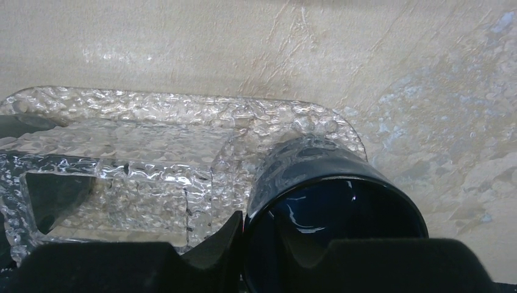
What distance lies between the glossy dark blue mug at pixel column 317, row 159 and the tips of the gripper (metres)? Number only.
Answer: 0.045
